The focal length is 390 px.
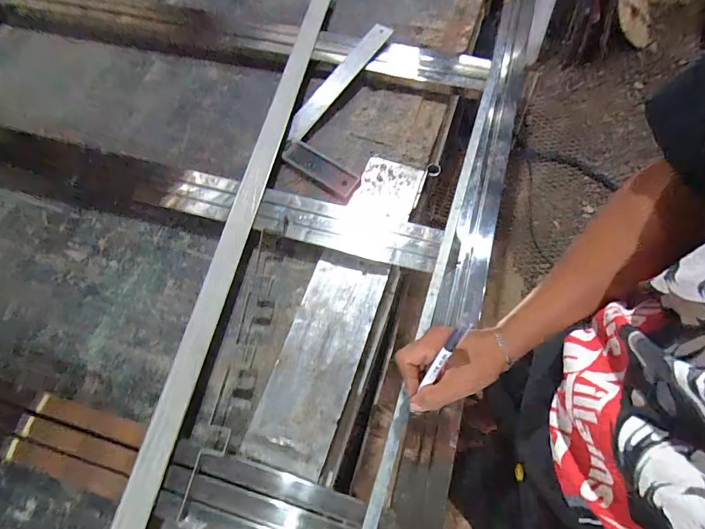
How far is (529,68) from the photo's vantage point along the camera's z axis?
173.2cm

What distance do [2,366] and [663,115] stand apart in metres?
0.831

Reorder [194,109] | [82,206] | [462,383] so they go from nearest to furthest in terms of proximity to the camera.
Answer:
1. [462,383]
2. [82,206]
3. [194,109]

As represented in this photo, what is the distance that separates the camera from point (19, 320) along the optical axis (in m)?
0.599

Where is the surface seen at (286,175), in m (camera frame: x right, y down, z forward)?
(-0.116, -0.156, 0.689)

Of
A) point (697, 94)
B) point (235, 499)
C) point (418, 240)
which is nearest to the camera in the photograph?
point (697, 94)

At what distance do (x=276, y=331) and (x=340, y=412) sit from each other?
150 millimetres

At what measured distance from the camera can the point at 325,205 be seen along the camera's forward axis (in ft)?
2.083

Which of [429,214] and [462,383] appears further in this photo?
[429,214]

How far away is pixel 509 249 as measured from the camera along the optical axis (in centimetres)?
150.0

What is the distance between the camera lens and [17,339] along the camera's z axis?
23.07 inches

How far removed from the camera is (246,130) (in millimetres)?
755

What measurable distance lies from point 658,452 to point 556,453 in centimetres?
13.6

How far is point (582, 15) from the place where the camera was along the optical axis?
5.397ft

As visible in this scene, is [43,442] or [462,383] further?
[43,442]

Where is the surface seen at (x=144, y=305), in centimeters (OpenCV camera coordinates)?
(-32.0, 6.3, 60.6)

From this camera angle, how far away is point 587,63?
1815 millimetres

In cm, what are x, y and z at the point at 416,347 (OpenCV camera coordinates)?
(7.0, 9.1, 43.2)

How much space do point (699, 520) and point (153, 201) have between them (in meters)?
0.727

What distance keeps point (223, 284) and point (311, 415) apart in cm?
23.3

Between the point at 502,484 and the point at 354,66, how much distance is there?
77.6cm

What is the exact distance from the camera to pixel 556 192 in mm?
1602

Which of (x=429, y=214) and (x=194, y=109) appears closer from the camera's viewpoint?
(x=194, y=109)
